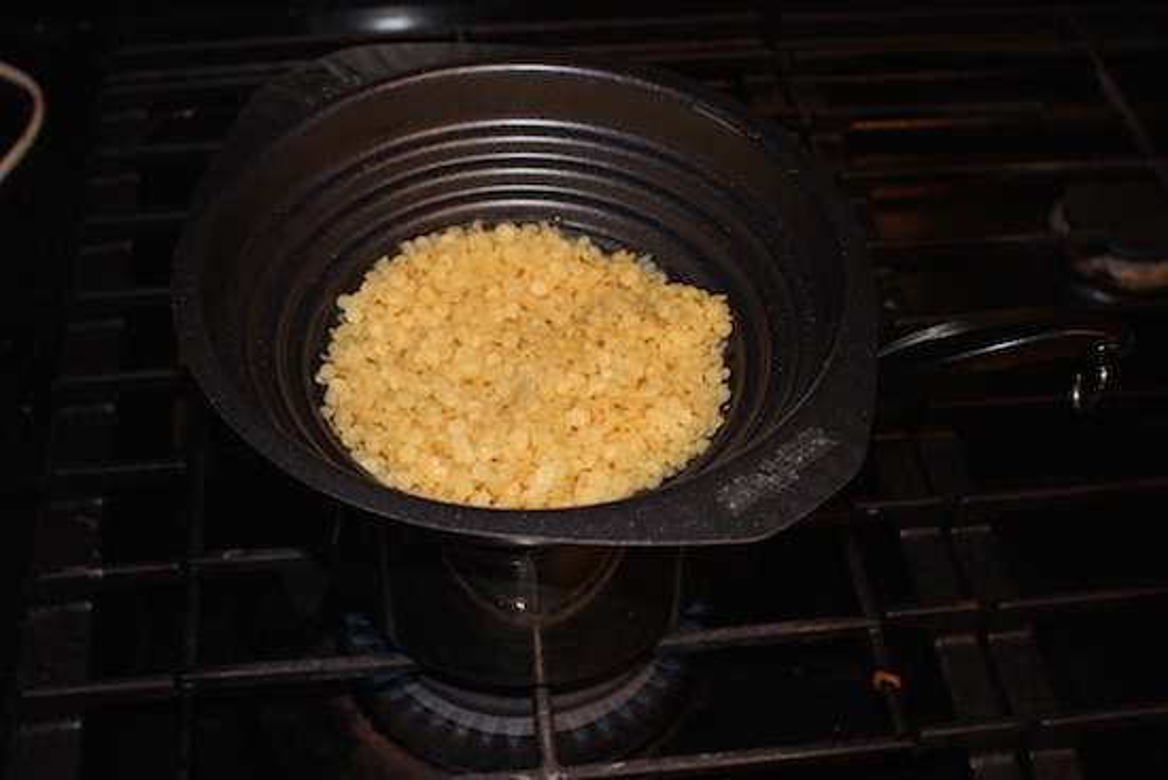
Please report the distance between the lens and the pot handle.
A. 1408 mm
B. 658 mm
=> B
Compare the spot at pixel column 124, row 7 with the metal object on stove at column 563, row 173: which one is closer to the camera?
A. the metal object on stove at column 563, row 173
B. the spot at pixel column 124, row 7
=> A
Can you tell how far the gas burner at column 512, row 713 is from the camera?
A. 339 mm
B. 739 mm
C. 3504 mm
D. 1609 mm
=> B
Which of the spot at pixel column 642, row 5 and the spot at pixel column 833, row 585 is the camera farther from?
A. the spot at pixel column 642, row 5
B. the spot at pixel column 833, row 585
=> A
